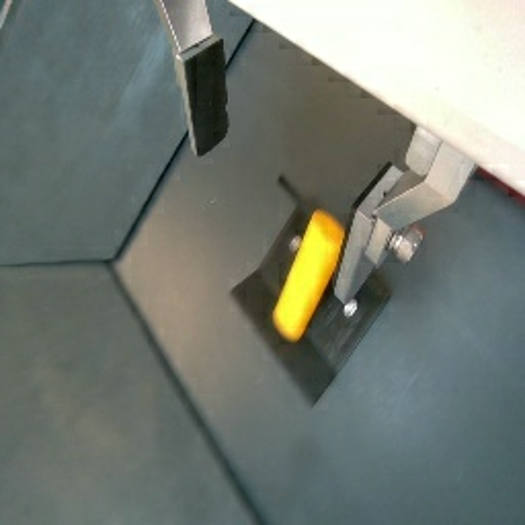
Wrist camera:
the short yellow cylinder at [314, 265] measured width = 3.2 centimetres
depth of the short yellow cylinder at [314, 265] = 27.1 centimetres
